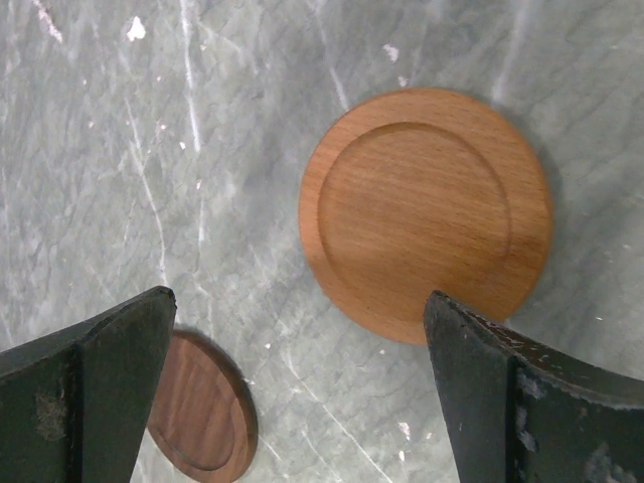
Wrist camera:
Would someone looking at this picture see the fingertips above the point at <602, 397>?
Yes.
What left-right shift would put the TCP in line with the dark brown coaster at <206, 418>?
The left-right offset of the dark brown coaster at <206, 418> with respect to the end effector is 5.2cm to the left.
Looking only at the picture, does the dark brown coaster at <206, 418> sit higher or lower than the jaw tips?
In the picture, the dark brown coaster at <206, 418> appears lower than the jaw tips.
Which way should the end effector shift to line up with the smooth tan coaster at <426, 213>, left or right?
Relative to my fingers, the smooth tan coaster at <426, 213> is on my right.
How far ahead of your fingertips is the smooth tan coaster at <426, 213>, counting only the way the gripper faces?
The forward distance from the fingertips along the gripper's pointing direction to the smooth tan coaster at <426, 213> is 2.1cm.
